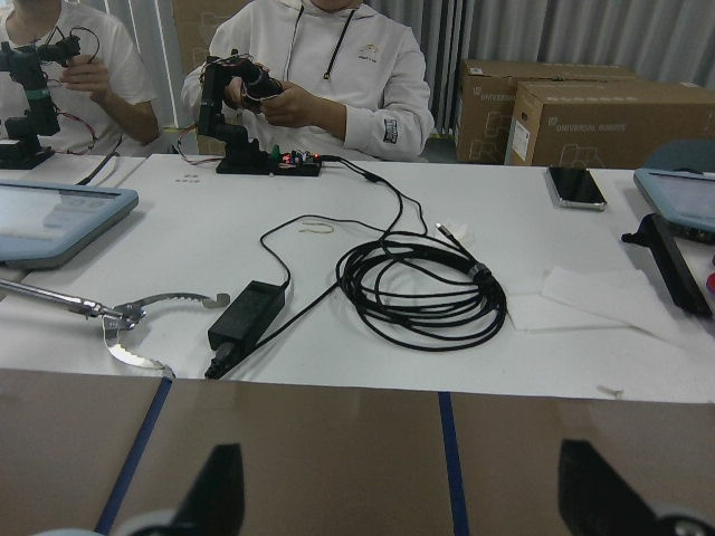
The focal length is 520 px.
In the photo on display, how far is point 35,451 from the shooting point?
15.26 inches

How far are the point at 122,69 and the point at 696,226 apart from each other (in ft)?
4.399

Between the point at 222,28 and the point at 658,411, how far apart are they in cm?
129.4

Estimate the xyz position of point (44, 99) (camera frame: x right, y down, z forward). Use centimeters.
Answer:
(-61.1, -31.6, 98.2)

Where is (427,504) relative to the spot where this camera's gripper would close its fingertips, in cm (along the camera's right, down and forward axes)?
(3.3, 10.6, 19.8)

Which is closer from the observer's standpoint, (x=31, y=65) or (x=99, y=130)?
(x=31, y=65)

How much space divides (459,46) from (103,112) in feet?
7.389

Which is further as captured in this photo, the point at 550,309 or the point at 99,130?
the point at 99,130

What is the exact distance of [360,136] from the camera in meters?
1.208

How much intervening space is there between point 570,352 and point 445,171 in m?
0.511

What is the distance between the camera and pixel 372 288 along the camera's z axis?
684mm

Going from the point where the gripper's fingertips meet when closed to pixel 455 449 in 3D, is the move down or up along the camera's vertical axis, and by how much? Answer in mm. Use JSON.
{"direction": "down", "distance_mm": 81}

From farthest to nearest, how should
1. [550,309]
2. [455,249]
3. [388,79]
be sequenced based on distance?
1. [388,79]
2. [455,249]
3. [550,309]

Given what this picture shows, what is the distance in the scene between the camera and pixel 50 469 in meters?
0.375

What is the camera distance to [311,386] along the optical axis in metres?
0.444

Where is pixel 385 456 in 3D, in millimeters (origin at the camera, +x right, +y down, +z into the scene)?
(17, 144, 389)

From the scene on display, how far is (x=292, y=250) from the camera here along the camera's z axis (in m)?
0.764

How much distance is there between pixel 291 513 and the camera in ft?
1.151

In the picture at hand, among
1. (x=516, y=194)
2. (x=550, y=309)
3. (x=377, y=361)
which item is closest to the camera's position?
(x=377, y=361)

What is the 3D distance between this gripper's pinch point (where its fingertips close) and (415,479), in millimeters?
235

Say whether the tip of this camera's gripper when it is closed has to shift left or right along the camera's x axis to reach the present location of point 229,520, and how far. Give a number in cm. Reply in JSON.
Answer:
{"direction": "left", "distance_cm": 4.5}

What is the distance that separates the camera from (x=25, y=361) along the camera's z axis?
56.7cm

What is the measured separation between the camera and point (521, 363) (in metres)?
0.578

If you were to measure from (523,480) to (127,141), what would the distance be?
129.1cm

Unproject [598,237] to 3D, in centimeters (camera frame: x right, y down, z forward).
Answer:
(36.7, -4.3, 81.0)

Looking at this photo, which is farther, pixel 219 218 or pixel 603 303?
pixel 219 218

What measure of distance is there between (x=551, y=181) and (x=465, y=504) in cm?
74.7
